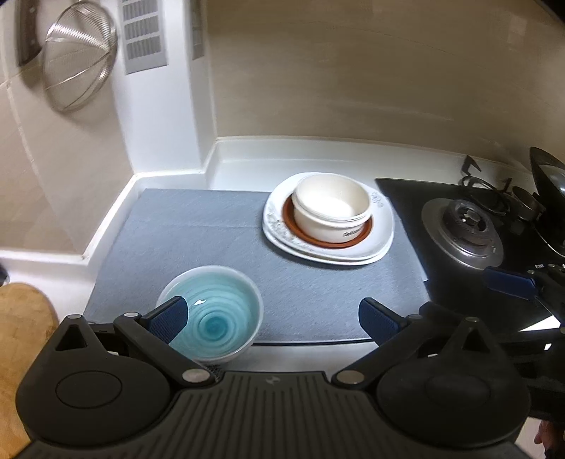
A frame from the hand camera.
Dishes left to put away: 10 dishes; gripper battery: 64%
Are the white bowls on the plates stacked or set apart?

The white bowls are stacked together.

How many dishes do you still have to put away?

I still have 10 dishes to put away.

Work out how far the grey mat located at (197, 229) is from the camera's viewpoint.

16.7 in

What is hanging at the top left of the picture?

A round metal mesh strainer.

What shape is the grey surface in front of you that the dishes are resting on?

It is roughly rectangular.

